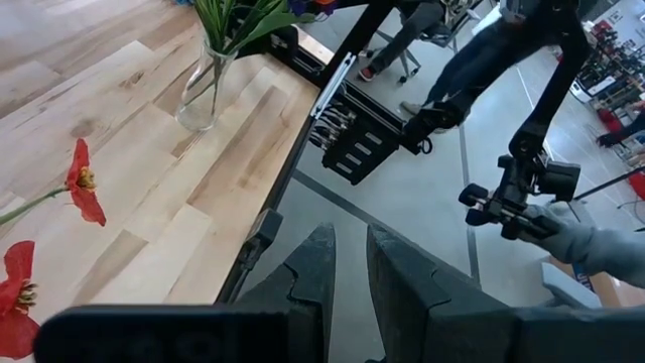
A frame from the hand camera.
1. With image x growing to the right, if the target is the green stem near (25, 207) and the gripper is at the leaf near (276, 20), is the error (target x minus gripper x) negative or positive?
Negative
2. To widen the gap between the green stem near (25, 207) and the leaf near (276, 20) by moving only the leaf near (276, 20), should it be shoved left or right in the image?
Right
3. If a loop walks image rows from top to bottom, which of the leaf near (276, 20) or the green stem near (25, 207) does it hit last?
The green stem
